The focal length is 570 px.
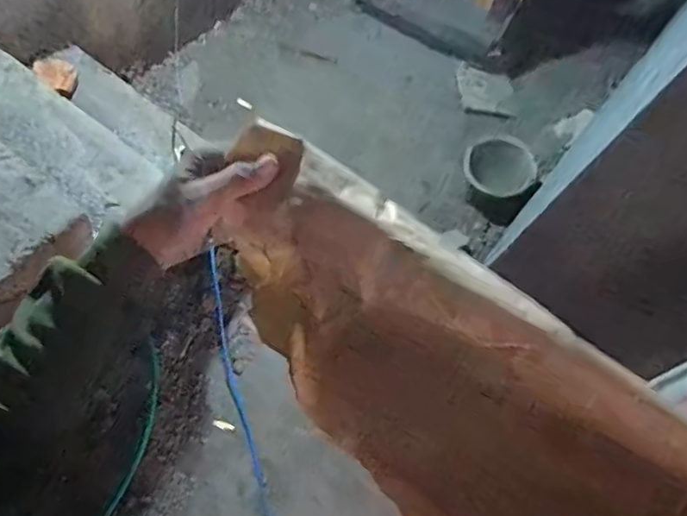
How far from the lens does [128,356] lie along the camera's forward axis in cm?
151.7

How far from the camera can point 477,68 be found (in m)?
2.461

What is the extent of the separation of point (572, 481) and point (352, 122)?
6.404ft

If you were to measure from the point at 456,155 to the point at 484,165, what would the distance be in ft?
0.528

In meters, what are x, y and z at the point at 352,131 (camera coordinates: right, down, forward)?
(0.017, -0.490, 2.272)

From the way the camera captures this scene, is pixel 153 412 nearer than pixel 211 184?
No

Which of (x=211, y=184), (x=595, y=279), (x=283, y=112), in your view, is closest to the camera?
(x=211, y=184)

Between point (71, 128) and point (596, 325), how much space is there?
3.872ft

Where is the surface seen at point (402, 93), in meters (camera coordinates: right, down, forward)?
(0.207, -0.634, 2.298)

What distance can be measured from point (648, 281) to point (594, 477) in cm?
79.6

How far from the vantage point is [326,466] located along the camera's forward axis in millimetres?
1536

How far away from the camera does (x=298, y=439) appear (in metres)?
1.546

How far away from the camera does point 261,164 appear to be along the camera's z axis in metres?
0.412

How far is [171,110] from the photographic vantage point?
2059 mm

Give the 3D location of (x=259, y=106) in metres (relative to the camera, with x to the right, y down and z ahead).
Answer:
(-0.350, -0.599, 2.245)

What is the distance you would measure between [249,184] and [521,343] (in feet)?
0.694

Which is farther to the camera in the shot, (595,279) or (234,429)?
(234,429)

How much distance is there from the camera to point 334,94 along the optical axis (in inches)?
90.22

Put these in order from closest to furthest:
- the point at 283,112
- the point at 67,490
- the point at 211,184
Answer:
the point at 211,184, the point at 67,490, the point at 283,112

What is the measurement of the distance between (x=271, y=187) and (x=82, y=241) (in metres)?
0.623

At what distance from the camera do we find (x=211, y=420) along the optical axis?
1.494 meters

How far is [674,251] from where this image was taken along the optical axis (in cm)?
112.6
